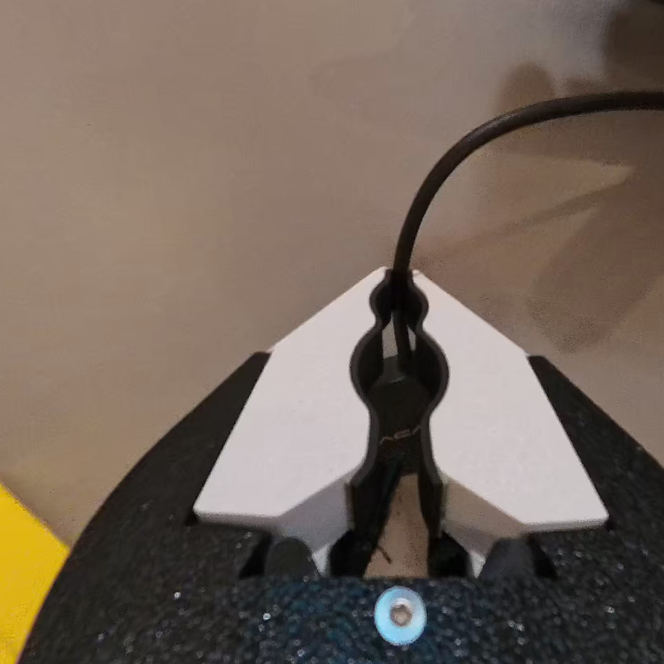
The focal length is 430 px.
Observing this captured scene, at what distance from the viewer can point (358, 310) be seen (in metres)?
0.114

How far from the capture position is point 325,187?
20.1cm

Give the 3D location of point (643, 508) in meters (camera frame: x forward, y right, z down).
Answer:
(0.060, 0.048, 0.027)

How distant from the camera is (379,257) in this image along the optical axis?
197 millimetres

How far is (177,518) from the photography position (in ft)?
0.226

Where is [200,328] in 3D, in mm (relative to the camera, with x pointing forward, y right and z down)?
(226, -62, -3)

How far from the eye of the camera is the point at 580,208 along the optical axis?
17.0 centimetres

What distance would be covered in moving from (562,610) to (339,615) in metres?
0.026

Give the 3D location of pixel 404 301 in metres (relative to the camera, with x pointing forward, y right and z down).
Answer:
(0.136, 0.025, -0.010)

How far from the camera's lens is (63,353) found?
0.248m

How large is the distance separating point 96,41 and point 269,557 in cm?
25.8

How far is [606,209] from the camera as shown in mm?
167

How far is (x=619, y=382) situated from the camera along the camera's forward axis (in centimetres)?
17.4

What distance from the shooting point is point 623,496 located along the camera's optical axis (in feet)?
0.203
